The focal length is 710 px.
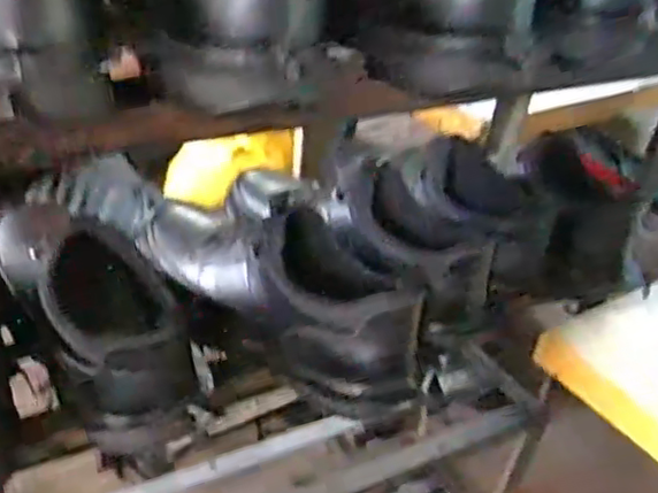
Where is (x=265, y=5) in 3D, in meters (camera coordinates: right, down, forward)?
(-0.031, -0.114, 0.353)

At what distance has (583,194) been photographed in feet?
2.24

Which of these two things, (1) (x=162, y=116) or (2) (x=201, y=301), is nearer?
(1) (x=162, y=116)

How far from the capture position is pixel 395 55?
1.468ft

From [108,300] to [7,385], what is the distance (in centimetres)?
9.1

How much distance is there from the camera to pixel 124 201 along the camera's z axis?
1022 mm

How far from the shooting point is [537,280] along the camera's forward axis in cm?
75.0

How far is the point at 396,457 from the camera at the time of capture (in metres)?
1.20

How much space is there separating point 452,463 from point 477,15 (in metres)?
0.83

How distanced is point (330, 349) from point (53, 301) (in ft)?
0.63

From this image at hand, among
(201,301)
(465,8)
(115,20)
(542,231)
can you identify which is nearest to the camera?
(115,20)

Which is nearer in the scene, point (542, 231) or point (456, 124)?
point (542, 231)

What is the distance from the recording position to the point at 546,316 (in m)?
0.75

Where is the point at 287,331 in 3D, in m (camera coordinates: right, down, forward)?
(-0.031, 0.064, 0.518)

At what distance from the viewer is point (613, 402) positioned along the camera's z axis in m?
0.63

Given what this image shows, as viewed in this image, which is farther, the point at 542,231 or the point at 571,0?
the point at 542,231

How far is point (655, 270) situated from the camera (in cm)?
205.4

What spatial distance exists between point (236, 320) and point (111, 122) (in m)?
0.21

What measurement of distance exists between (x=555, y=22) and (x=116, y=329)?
367 millimetres

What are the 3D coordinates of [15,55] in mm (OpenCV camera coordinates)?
(-133, -80, 305)

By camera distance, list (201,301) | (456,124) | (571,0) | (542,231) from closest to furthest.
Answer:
1. (571,0)
2. (201,301)
3. (542,231)
4. (456,124)

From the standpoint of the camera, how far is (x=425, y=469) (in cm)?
113.6

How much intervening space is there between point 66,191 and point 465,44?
2.446 feet
